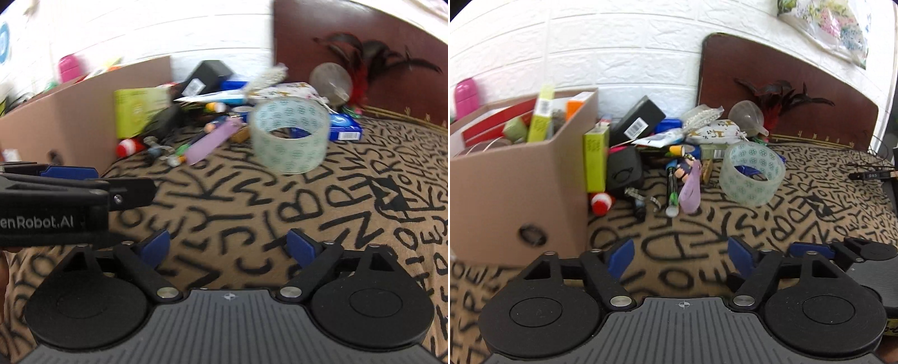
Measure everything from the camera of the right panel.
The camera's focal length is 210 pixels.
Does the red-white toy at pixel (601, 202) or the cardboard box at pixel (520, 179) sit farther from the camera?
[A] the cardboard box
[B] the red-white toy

[B]

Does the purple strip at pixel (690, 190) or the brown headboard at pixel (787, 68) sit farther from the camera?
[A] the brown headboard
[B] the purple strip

[A]

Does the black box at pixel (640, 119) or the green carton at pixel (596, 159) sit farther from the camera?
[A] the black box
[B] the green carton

[A]

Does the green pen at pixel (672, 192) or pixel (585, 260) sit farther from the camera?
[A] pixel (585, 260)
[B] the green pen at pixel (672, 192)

[B]

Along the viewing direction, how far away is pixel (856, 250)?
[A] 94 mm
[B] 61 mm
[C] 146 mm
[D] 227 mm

[C]

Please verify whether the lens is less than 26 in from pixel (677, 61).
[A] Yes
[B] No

[A]

